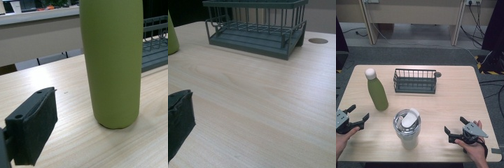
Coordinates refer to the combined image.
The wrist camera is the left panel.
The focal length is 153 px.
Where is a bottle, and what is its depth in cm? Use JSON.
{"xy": [113, 63], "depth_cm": 16.9}
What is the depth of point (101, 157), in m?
0.185
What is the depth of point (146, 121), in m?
0.232
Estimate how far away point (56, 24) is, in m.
1.458
